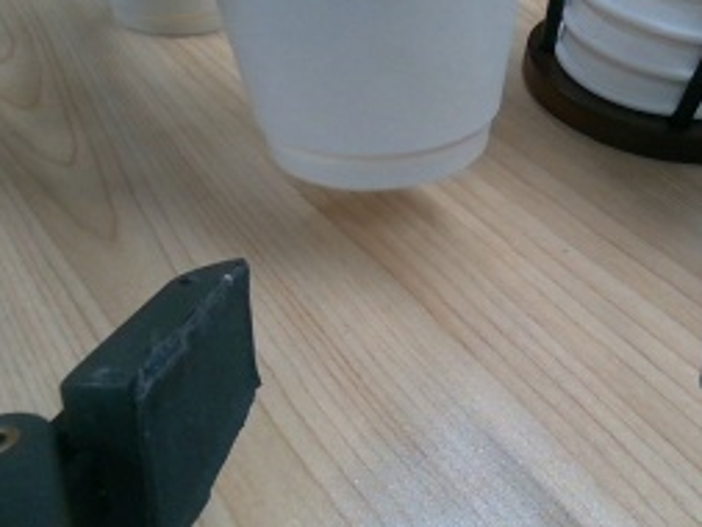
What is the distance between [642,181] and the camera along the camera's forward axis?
0.652 feet

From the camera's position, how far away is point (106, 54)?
0.254 meters

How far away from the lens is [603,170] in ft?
0.668

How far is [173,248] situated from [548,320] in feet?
0.350

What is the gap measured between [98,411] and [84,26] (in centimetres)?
25.2

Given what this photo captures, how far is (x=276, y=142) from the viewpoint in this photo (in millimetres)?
155

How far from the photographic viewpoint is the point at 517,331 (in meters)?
0.156

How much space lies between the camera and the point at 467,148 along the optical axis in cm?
15.2

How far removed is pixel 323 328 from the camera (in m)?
0.158

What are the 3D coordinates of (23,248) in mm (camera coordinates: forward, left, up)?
(179, 90, 4)

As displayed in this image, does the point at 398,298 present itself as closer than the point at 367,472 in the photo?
No

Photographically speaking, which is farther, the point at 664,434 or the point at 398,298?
the point at 398,298

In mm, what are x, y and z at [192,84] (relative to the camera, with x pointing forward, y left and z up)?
(239, 59, 69)

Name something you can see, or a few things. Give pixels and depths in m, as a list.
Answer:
- white paper cup [367, 37]: 0.124 m

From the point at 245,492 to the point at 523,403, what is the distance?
65 millimetres

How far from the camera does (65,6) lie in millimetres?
282

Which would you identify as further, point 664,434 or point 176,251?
point 176,251

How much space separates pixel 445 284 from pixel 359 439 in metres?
0.052
